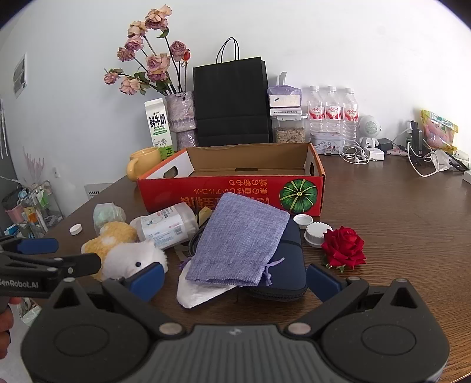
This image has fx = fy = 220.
[request] How long is the plastic jar in cm? Tell me briefly.
[reply] Best guess, 8.1 centimeters.
[request] Between the dark zip case and the ribbed white lid, what's closest to the camera? Tell me briefly.
[reply] the dark zip case
[request] between the white paper and the plastic jar which is further from camera
Tell me briefly.
[reply] The more distant is the plastic jar.
